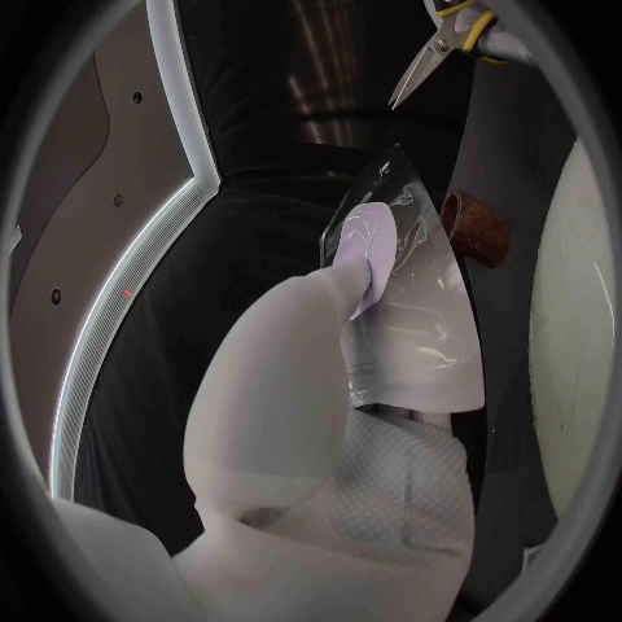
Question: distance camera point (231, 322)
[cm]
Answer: Point (231, 322) sits about 61 cm away.

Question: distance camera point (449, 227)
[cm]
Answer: Point (449, 227) sits about 24 cm away.

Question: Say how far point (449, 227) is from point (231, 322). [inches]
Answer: approx 26 in

